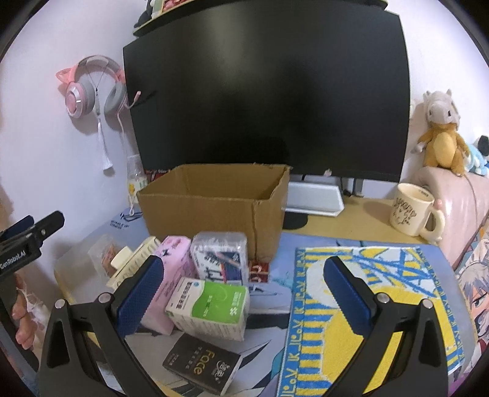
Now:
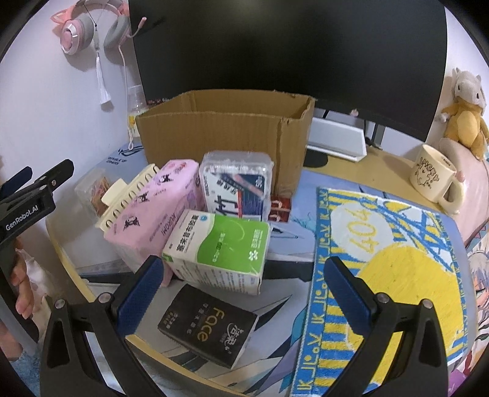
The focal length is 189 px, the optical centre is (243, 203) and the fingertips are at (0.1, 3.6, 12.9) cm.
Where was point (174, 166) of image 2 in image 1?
[171, 242]
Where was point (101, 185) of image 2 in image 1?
[110, 251]
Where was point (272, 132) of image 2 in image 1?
[247, 212]
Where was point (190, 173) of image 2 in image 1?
[184, 249]
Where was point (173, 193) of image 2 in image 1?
[172, 265]
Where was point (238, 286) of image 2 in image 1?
[225, 334]
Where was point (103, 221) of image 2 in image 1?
[115, 282]
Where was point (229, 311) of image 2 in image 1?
[218, 352]
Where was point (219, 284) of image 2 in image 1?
[210, 333]
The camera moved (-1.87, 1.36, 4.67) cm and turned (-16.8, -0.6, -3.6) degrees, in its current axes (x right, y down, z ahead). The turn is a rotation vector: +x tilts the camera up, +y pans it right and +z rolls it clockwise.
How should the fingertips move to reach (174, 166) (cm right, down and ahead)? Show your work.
Same point in image 1: (171, 242)
Lens distortion: too large to triangulate
Depth by eye ≈ 17.1 cm
Right of the camera ≈ -6.7 cm
Down from the camera ≈ -3.5 cm
From the fingertips = (right, down, depth) - fingertips = (-6.7, -3.5, 17.1) - (0.1, 3.6, 12.9) = (-6.8, -7.1, 4.2) cm
Between the fingers? no
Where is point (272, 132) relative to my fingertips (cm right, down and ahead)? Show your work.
Same point in image 1: (247, 212)
Lens distortion: too large to triangulate
Depth by eye ≈ 16.7 cm
Right of the camera ≈ 2.7 cm
Down from the camera ≈ -6.7 cm
From the fingertips = (right, down, depth) - fingertips = (2.7, -6.7, 16.7) - (0.1, 3.6, 12.9) = (2.6, -10.3, 3.8) cm
Between the fingers? no
